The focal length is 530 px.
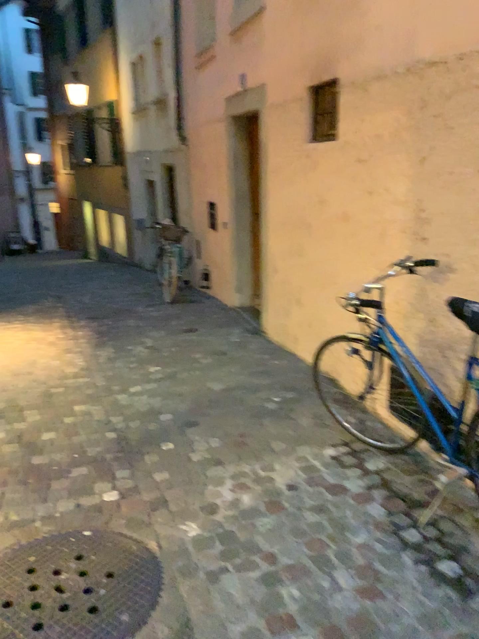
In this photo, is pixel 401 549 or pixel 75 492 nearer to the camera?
pixel 401 549

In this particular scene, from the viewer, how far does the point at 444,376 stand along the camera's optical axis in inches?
99.1

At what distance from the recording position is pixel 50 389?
3822 millimetres

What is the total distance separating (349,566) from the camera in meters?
1.90

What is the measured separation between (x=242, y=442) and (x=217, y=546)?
90 cm

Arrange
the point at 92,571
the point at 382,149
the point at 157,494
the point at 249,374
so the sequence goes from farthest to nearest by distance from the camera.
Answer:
the point at 249,374 → the point at 382,149 → the point at 157,494 → the point at 92,571

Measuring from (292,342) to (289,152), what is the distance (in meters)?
1.61

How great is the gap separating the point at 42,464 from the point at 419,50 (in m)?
2.78

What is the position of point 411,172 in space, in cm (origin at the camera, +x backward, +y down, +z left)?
(-264, -70, -87)

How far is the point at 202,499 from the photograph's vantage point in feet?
7.82

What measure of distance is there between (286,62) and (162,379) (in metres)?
2.66

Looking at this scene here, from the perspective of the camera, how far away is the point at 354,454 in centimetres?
271

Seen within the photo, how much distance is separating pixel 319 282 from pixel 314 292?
0.13 meters

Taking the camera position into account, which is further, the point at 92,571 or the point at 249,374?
the point at 249,374

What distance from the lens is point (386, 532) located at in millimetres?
2088

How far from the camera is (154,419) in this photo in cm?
328

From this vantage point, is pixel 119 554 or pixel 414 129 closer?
pixel 119 554

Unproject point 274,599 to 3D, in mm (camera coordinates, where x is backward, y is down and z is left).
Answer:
(-1767, 963, -121)

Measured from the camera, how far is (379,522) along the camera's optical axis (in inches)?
84.8

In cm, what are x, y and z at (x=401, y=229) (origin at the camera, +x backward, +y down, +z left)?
(-279, -44, -87)

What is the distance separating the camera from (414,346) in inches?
108

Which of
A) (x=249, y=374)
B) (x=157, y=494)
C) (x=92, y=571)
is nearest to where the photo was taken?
(x=92, y=571)

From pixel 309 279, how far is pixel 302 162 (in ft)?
3.01
